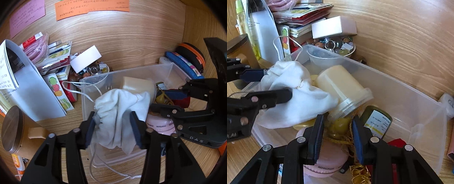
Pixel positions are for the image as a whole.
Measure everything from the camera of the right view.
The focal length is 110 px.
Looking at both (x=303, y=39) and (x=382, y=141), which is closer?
(x=382, y=141)

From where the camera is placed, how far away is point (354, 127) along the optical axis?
97 millimetres

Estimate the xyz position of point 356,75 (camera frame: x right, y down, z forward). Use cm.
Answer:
(2.5, -2.6, 17.2)

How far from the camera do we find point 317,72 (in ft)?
0.766

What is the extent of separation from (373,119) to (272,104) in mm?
111

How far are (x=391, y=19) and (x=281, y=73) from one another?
22.3 centimetres

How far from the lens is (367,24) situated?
0.214 m

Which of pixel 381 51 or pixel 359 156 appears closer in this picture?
pixel 359 156

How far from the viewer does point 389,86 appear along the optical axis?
0.150 m

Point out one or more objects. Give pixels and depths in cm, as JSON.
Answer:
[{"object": "yellow trinket", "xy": [341, 124], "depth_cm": 11.5}]

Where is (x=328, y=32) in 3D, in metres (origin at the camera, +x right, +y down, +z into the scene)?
(-0.021, -0.112, 0.194)

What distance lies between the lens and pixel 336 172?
0.417 ft

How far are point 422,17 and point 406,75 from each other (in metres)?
0.143

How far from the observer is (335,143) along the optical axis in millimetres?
109

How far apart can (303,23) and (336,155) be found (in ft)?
0.717

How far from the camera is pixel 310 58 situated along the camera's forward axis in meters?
0.216

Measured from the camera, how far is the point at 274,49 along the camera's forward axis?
0.231 metres

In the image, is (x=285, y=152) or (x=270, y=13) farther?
(x=270, y=13)
